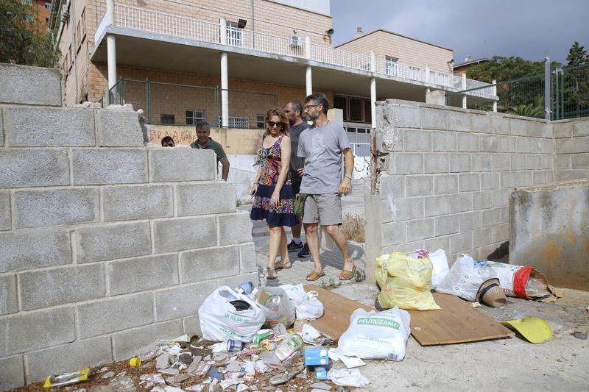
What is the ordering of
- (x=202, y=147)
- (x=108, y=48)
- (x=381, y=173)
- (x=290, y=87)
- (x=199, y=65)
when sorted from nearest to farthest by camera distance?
(x=381, y=173), (x=202, y=147), (x=108, y=48), (x=199, y=65), (x=290, y=87)

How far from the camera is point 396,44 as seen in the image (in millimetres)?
28312

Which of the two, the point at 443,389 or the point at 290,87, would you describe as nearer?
the point at 443,389

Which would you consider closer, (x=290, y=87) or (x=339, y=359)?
(x=339, y=359)

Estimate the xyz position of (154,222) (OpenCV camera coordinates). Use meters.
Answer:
(-1.06, 0.20, 3.11)

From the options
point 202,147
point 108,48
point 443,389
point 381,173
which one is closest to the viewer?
point 443,389

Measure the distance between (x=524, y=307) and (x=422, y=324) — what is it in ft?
4.27

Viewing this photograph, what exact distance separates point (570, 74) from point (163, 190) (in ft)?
27.3

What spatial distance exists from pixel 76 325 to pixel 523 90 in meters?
9.29

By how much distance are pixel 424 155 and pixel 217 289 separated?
2.90m

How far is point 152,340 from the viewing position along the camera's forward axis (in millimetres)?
3119

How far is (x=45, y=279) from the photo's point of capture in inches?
107

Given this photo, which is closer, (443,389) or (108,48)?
(443,389)

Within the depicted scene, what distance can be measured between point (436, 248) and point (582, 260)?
1.49m

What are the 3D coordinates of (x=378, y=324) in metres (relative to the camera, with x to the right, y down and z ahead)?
(0.64, 0.97, 3.09)

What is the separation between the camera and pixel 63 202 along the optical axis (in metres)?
2.78

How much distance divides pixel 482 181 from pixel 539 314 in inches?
91.3

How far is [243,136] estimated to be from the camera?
52.5 feet

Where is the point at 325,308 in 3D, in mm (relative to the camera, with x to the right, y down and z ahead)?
(293, 1055, 3822)

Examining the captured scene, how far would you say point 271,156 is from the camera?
4.79 metres

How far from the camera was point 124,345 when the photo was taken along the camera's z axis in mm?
2998

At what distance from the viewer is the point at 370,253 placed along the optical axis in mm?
4551

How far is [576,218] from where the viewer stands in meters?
4.48
